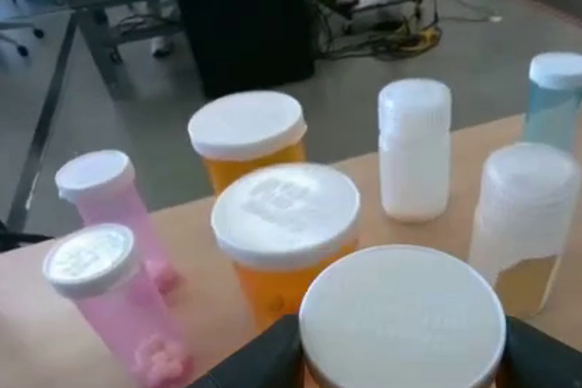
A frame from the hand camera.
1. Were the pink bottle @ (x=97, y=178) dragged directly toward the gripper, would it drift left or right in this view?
Right
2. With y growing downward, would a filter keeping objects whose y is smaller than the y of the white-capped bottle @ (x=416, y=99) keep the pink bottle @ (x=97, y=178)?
No
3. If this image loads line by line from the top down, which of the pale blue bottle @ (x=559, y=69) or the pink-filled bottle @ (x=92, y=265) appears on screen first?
The pale blue bottle
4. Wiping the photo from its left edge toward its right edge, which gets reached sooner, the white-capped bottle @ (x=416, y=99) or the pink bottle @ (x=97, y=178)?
The pink bottle
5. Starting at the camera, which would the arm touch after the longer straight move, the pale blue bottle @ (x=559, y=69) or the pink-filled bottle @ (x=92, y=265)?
The pale blue bottle
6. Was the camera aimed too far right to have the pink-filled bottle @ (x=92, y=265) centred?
Yes
